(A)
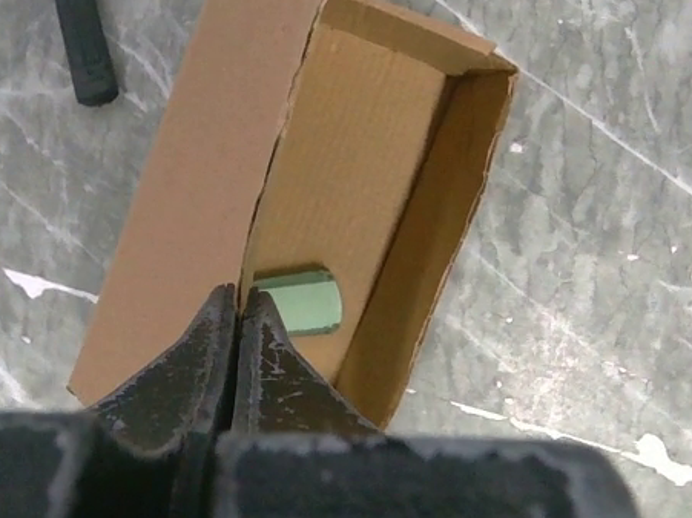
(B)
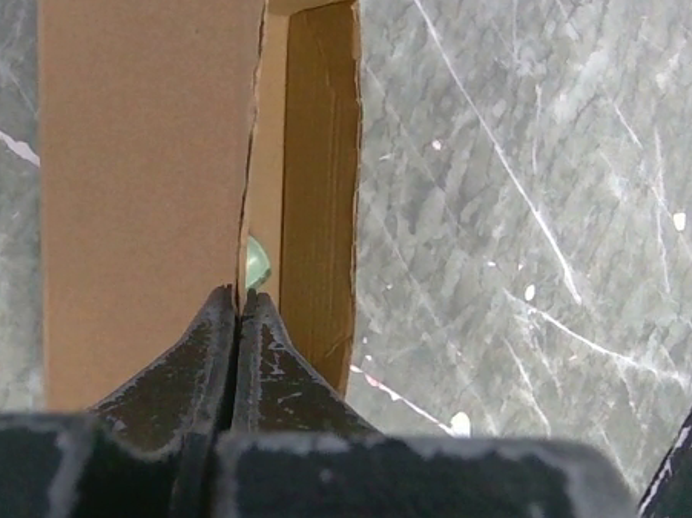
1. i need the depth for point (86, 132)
Depth: 0.196 meters.
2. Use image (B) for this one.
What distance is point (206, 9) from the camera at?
That's 0.166 meters.
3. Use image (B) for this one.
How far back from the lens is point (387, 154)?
It's 0.329 meters away.
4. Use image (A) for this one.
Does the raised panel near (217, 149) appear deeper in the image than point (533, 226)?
no
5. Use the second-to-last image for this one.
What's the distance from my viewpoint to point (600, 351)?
Approximately 0.304 meters.
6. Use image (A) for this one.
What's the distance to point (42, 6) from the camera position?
The camera is 0.281 meters from point (42, 6).
